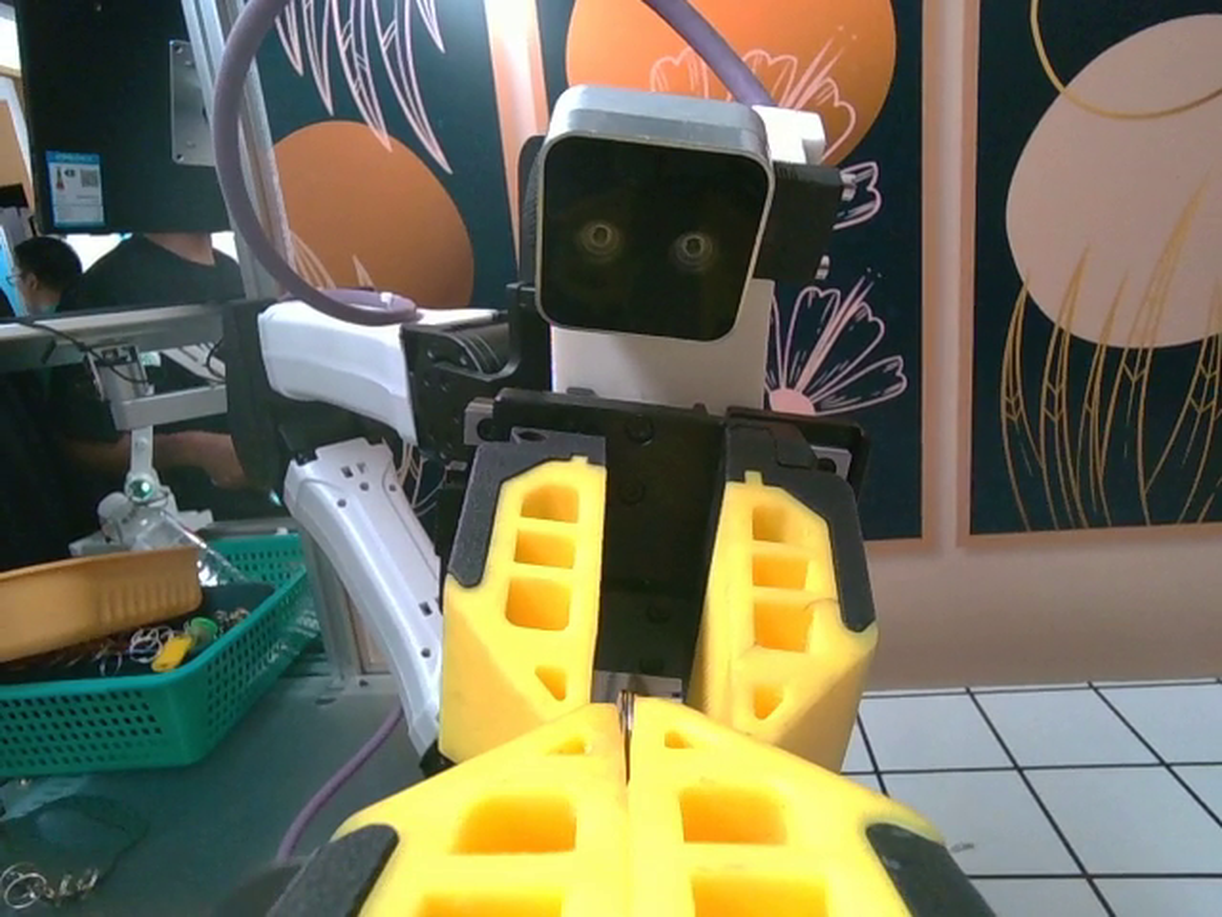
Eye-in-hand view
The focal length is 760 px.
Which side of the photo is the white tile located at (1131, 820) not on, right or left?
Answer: left
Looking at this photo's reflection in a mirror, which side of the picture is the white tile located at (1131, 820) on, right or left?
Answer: left
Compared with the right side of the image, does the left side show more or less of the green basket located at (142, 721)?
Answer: more
